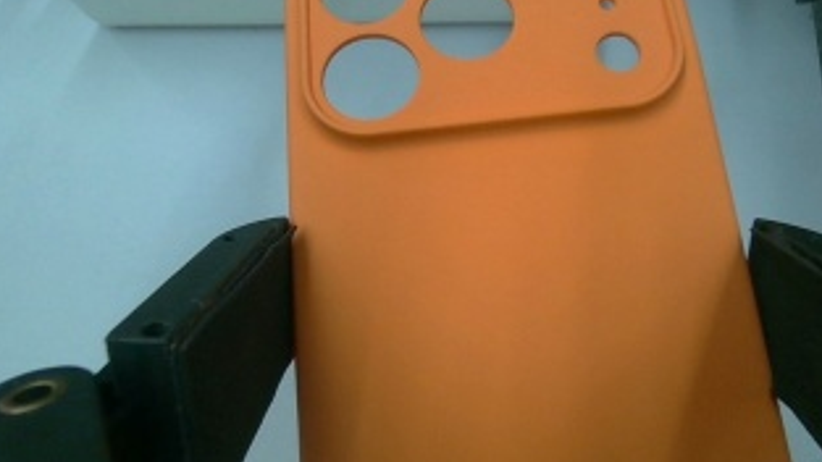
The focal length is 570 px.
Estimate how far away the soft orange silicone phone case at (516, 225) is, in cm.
8.8
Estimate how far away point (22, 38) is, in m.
0.338
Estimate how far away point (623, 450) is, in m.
0.079
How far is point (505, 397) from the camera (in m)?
0.081
